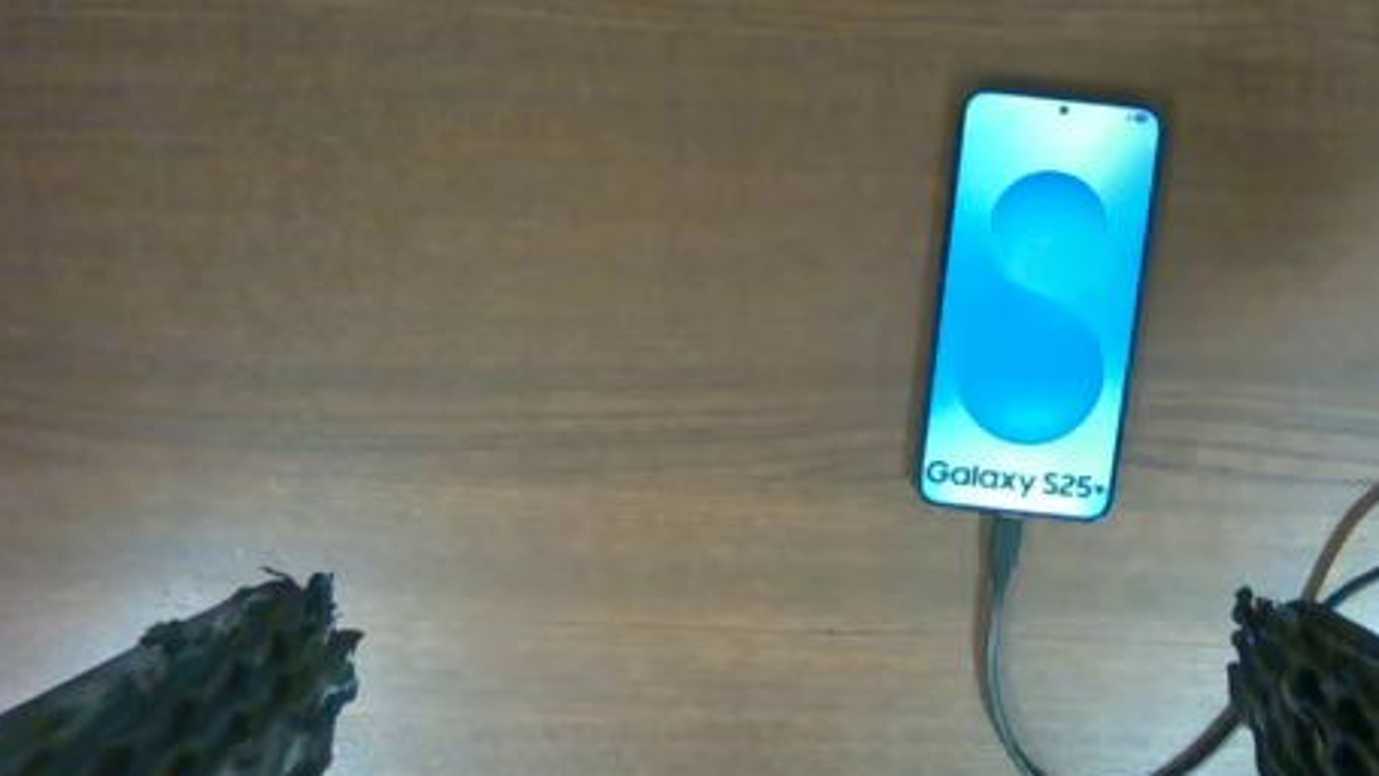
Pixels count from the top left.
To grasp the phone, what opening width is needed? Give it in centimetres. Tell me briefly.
Approximately 7.3 cm.

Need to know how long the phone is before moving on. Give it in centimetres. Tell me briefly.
Around 15.9 cm, longest side.

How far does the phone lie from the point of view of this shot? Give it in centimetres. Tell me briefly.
It's roughly 36.9 cm from the lens.

